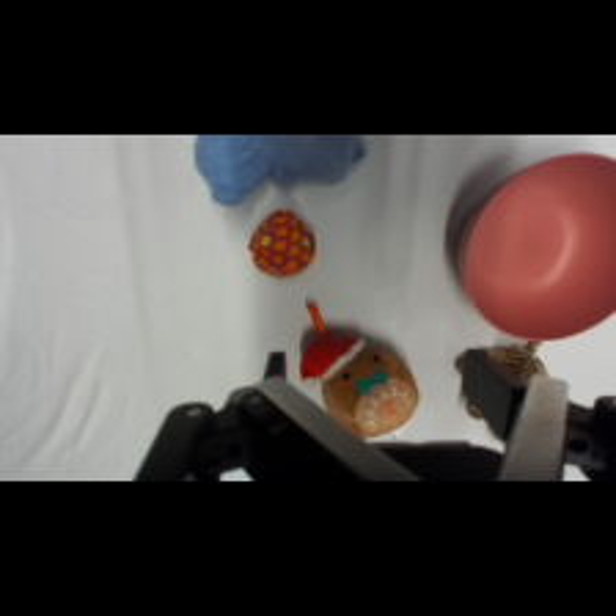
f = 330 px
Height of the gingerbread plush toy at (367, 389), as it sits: 8 centimetres
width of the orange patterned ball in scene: 6 centimetres
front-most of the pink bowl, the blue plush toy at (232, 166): The blue plush toy
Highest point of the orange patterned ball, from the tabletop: 5 centimetres
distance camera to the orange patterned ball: 32 centimetres
